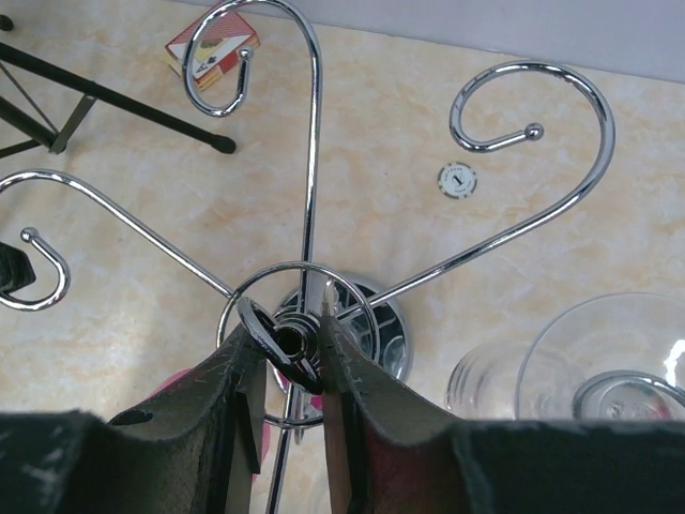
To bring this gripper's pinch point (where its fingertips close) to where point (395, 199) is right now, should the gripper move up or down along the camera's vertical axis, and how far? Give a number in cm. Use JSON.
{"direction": "up", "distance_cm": 8.2}

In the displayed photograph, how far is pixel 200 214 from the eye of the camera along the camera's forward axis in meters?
0.51

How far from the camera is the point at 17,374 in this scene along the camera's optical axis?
479 mm

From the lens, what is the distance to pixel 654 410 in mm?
455

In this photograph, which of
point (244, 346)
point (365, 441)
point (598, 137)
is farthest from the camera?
point (598, 137)

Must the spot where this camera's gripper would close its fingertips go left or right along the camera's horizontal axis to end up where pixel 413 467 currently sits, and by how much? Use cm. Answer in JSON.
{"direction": "right", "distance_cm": 2.4}

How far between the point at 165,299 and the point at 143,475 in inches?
18.84

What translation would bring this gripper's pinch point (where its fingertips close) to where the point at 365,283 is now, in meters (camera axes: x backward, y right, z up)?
(-0.338, 0.040, -0.006)

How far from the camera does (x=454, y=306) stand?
47.8 cm

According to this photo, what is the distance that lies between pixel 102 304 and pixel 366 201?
31.2cm

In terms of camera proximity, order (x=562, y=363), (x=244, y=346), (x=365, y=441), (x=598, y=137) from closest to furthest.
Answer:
(x=365, y=441), (x=244, y=346), (x=562, y=363), (x=598, y=137)

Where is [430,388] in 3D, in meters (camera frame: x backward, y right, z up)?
(-0.464, 0.086, -0.129)

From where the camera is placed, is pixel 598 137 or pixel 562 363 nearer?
pixel 562 363

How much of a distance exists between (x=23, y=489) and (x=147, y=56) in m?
0.62

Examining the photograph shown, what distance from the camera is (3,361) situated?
0.48m

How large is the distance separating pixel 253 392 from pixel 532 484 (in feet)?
0.30

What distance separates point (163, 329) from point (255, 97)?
0.921ft

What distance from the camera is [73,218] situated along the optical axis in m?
0.51

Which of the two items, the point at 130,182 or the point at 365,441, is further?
the point at 130,182

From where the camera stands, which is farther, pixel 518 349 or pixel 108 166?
pixel 108 166

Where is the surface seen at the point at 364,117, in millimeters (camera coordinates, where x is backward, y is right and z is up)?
(-519, 23, 155)

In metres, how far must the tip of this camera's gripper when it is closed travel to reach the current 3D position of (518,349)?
0.38

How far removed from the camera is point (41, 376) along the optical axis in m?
0.48

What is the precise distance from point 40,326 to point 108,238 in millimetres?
124

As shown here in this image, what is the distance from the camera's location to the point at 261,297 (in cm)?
48.5

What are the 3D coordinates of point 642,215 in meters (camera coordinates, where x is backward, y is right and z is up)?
(-0.489, 0.301, 0.041)

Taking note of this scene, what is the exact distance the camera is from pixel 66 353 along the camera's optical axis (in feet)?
1.58
